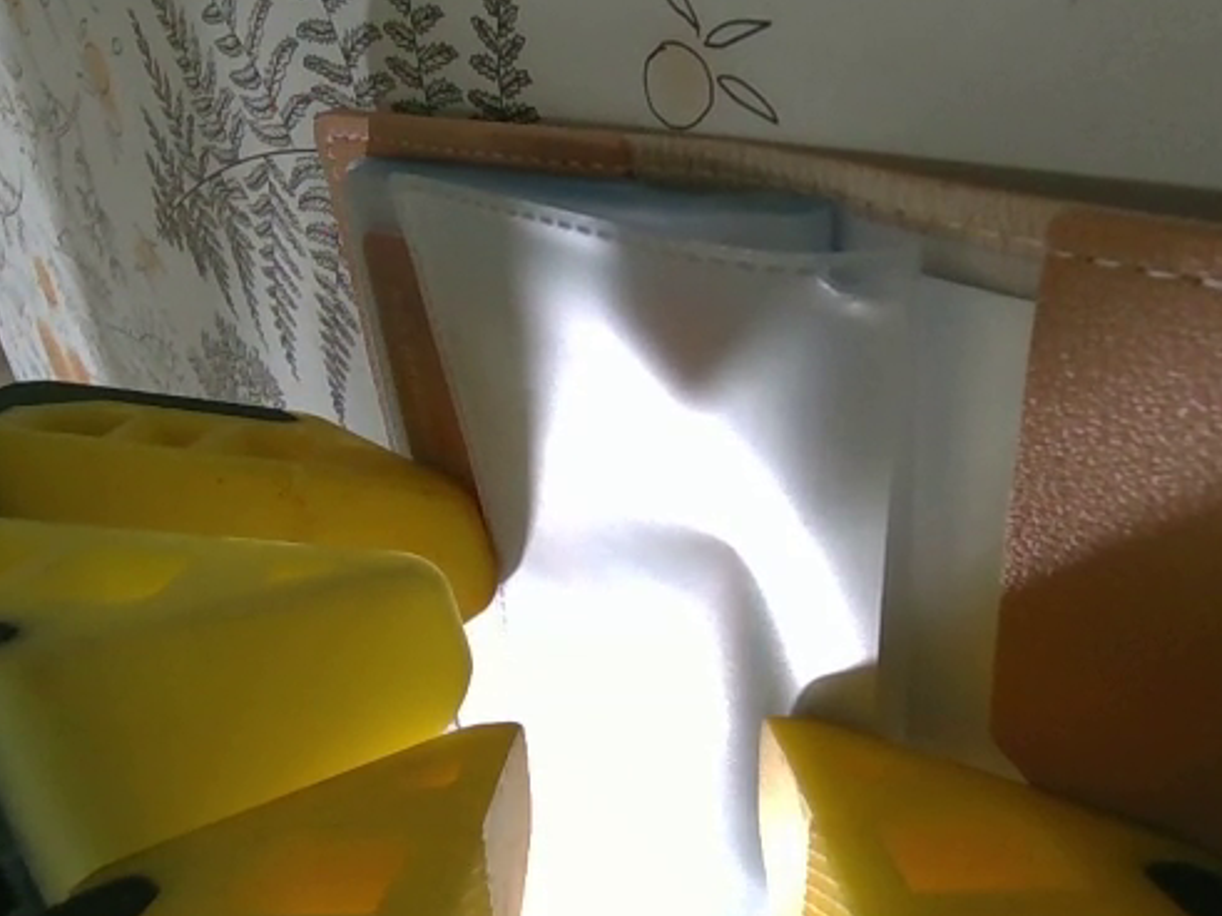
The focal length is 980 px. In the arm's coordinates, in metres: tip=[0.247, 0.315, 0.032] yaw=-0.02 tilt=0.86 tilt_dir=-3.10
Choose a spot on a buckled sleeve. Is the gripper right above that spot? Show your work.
Buckled sleeve: pixel (678, 521)
Spot straight below the gripper: (729, 705)
Offset right in the image ~ -0.007 m
Offset up in the image ~ 0.019 m
Image right, in the arm's axes = (cos(yaw), sin(yaw)) = (cos(-0.02), sin(-0.02)) = (1.000, -0.020)
Image up, in the arm's axes = (-sin(yaw), cos(yaw)) = (0.020, 1.000)
Move = offset right * image right + offset up * image up = -0.007 * (1.000, -0.020) + 0.019 * (0.020, 1.000) = (-0.007, 0.019) m
Goal = tip + move = (0.247, 0.315) + (-0.007, 0.019) = (0.240, 0.334) m
Length of the move = sqrt((-0.007)**2 + 0.019**2) = 0.02025 m
Lined up (within 0.02 m)? 0.02025 >= 0.02, so no
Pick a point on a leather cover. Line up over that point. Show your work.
Leather cover: pixel (1200, 546)
Spot straight below the gripper: (729, 705)
Offset right in the image ~ 0.036 m
Offset up in the image ~ 0.038 m
Image right, in the arm's axes = (cos(yaw), sin(yaw)) = (cos(-0.02), sin(-0.02)) = (1.000, -0.020)
Image up, in the arm's axes = (-sin(yaw), cos(yaw)) = (0.020, 1.000)
Move = offset right * image right + offset up * image up = 0.036 * (1.000, -0.020) + 0.038 * (0.020, 1.000) = (0.037, 0.037) m
Goal = tip + move = (0.247, 0.315) + (0.037, 0.037) = (0.284, 0.352) m
Length of the move = sqrt(0.037**2 + 0.037**2) = 0.052 m
Lined up before moving (within 0.02 m)? 0.052 >= 0.02, so no
